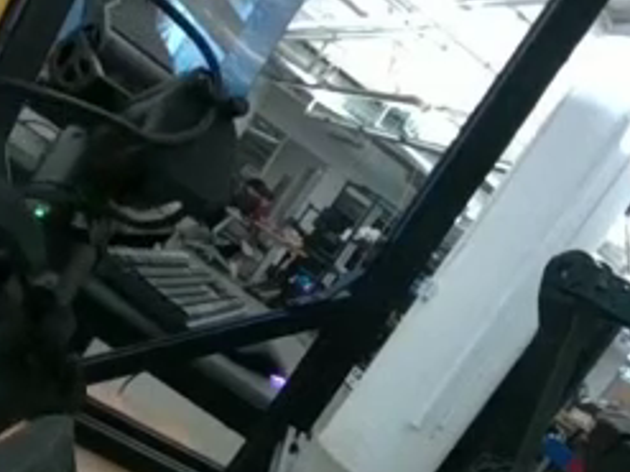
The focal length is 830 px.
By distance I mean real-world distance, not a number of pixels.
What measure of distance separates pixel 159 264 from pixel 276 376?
24.2 centimetres

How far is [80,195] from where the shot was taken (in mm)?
450

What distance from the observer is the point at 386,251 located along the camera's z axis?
74.0 cm

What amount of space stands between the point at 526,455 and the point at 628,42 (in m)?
4.192

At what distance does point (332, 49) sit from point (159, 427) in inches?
176.35

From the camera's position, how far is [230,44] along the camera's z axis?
1.418 meters

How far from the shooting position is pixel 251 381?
99.8 centimetres

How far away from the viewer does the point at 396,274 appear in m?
0.744

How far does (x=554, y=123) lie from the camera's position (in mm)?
4327

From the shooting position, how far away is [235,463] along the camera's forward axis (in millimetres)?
749

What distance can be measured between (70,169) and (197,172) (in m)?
0.081

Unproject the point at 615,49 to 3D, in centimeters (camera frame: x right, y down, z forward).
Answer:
(158.8, -97.8, 459.9)

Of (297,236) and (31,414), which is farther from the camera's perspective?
(297,236)

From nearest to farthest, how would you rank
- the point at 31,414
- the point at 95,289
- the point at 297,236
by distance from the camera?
the point at 31,414 → the point at 95,289 → the point at 297,236

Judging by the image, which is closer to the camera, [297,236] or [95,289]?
[95,289]

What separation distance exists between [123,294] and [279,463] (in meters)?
0.356

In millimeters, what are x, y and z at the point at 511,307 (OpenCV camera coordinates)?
(989, 372, 4269)

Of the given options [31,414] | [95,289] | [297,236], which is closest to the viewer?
[31,414]

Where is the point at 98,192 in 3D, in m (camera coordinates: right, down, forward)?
(-0.120, -0.023, 0.451)

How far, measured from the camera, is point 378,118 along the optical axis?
16.051 ft

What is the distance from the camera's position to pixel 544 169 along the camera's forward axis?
431.0 cm

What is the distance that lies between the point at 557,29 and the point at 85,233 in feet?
1.546
